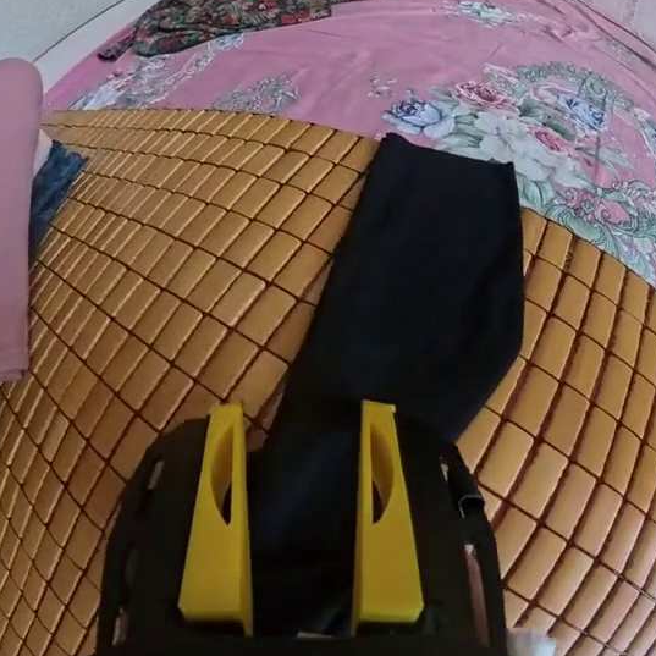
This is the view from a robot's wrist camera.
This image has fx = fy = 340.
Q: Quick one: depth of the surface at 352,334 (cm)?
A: about 14.3 centimetres
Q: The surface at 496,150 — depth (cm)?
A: about 19.3 centimetres
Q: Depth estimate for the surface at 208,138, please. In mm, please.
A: about 241 millimetres
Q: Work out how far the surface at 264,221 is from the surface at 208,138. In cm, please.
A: about 11.7 centimetres
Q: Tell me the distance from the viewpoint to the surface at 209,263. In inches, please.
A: about 7.2 inches
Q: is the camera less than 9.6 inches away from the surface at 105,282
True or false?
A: true
